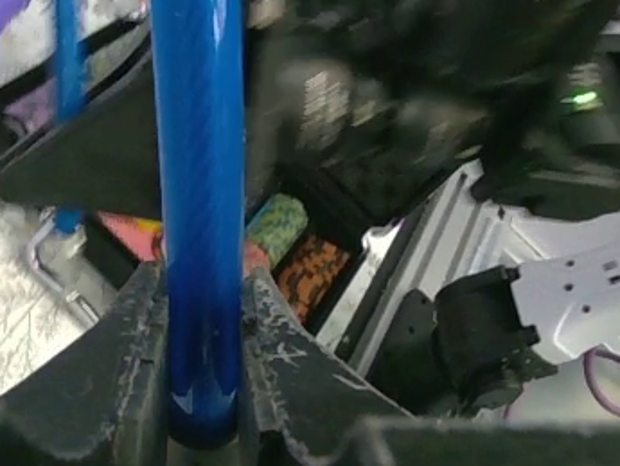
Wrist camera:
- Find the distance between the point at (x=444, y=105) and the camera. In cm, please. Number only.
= 32.6
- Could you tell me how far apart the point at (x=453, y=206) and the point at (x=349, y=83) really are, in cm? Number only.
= 57.8
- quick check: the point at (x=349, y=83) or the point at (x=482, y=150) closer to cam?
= point at (x=349, y=83)
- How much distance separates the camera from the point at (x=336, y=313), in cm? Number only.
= 67.5
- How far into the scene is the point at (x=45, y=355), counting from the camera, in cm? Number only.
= 50.1
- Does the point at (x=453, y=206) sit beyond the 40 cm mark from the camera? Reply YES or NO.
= YES
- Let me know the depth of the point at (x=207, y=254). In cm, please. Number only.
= 11.4
